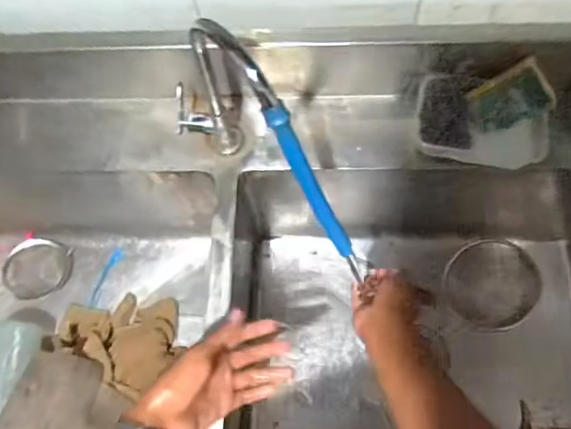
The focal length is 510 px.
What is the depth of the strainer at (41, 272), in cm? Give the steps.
Opposite edges: (1, 268), (73, 268)
Actual span ≈ 13.4 cm
Span in pixels = 73 - 1 = 72 px
Depth = focal length · actual span / span in pixels = 510 · 13.4 / 72 = 94.9 cm
